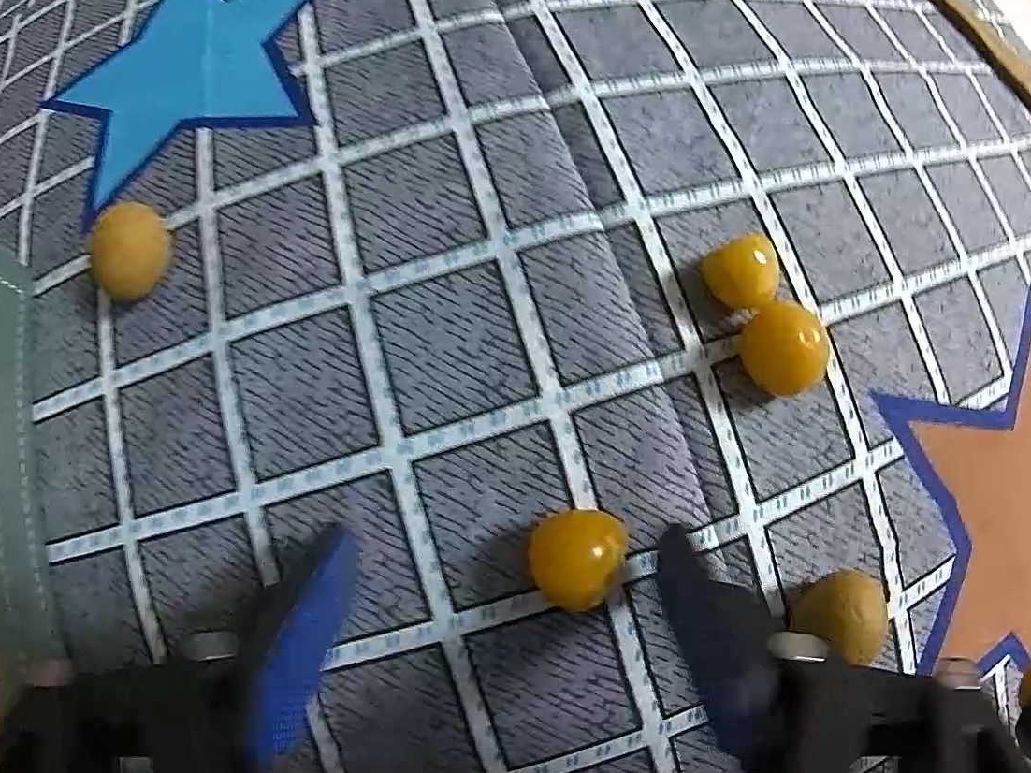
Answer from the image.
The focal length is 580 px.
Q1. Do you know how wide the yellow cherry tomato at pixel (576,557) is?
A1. 2.1cm

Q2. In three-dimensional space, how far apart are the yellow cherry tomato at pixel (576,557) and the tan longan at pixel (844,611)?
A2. 6.4cm

